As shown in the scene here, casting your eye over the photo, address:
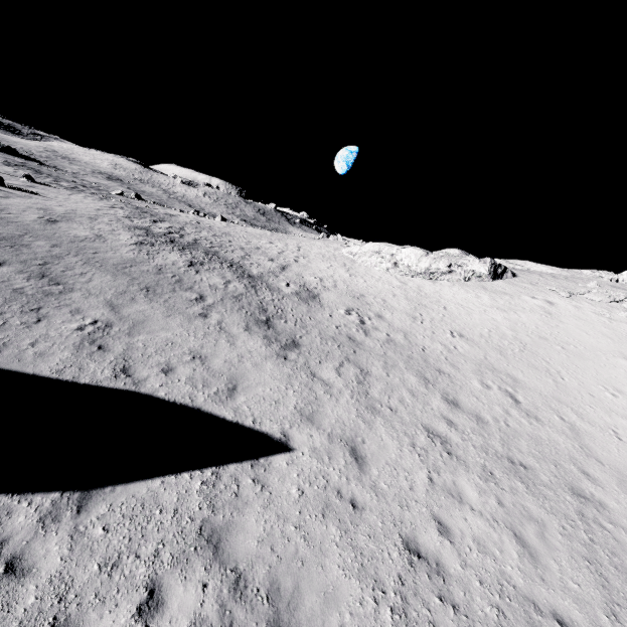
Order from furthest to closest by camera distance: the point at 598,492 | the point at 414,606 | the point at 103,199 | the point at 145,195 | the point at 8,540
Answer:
the point at 145,195
the point at 103,199
the point at 598,492
the point at 414,606
the point at 8,540

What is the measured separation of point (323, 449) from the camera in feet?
27.7

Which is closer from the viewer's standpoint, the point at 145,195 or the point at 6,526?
the point at 6,526

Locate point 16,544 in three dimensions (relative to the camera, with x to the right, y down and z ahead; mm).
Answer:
(-4485, 3500, 4922)

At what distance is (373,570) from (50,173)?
72048 mm

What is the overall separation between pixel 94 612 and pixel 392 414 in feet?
27.3

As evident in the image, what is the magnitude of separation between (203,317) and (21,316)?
5449 millimetres

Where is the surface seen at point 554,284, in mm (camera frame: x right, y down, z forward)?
(20302, -2451, 26942)

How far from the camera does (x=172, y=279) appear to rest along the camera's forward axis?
1582 centimetres

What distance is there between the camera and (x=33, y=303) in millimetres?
10430

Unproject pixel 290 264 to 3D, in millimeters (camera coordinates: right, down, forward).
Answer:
(-1880, -4013, 26300)

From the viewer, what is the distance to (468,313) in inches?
823

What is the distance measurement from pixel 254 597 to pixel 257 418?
4.12 meters

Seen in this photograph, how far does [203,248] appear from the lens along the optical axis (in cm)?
2362

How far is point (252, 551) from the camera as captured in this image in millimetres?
5732

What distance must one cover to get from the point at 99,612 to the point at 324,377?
8014mm

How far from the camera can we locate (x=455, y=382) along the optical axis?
13.2 meters

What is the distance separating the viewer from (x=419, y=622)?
17.7ft

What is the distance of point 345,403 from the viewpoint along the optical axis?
10492 mm

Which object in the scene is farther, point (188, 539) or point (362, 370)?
point (362, 370)

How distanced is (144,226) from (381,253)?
65.7ft

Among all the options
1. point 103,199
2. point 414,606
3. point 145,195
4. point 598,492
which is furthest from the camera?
point 145,195

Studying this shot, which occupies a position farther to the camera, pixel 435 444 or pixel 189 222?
pixel 189 222
